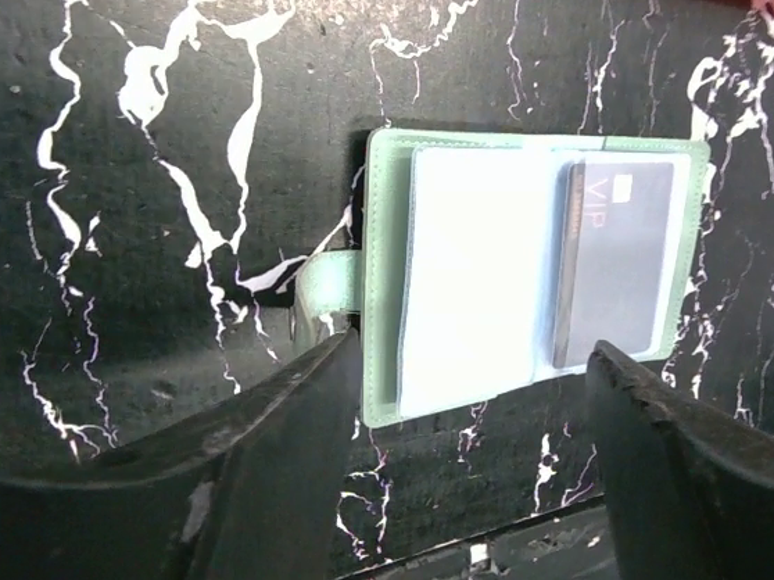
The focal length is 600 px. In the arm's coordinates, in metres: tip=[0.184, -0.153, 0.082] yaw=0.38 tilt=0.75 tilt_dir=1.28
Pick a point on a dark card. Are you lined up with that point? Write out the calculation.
Dark card: at (615, 262)
Going straight down, the gripper lands at: (379, 279)
Offset right in the picture ≈ 0.102 m
Offset up in the picture ≈ -0.008 m, after correcting for the viewing angle (in raw pixels, the point is above the landing spot)
Picture right, in the arm's axes = (cos(yaw), sin(yaw)) = (cos(0.38), sin(0.38)) = (0.929, 0.371)
Picture up, in the arm's axes = (-sin(yaw), cos(yaw)) = (-0.371, 0.929)
Move = offset right · picture right + offset up · picture up = 0.102 · (0.929, 0.371) + (-0.008) · (-0.371, 0.929) = (0.098, 0.030) m
Target = tip + move = (0.184, -0.153) + (0.098, 0.030) = (0.282, -0.123) m
Distance to move = √(0.098² + 0.030²) = 0.102 m
Lined up (within 0.02 m)? 0.102 ≥ 0.02, so no
